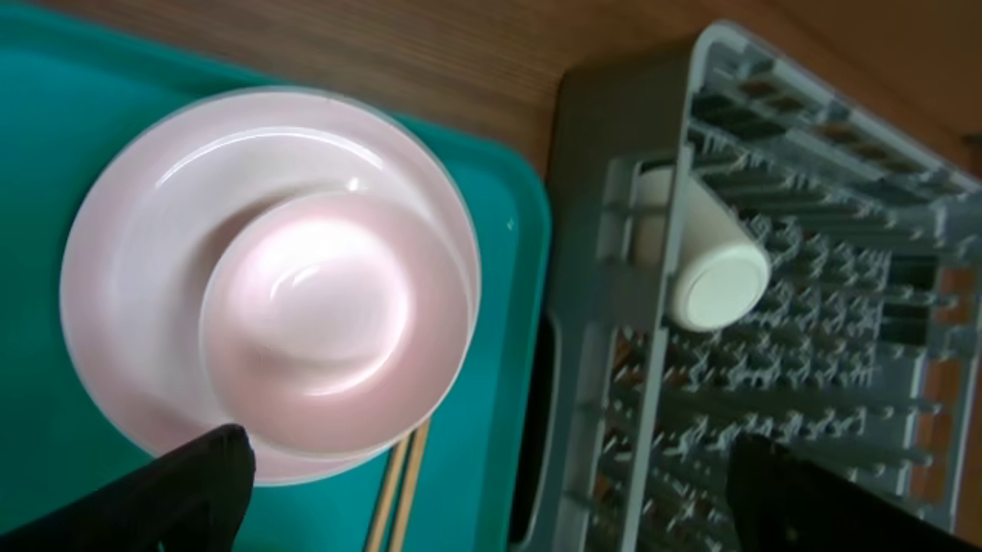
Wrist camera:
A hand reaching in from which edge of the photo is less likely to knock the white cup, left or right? Left
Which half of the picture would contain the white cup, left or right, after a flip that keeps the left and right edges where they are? Right
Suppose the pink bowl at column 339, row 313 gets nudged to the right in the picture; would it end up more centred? Yes
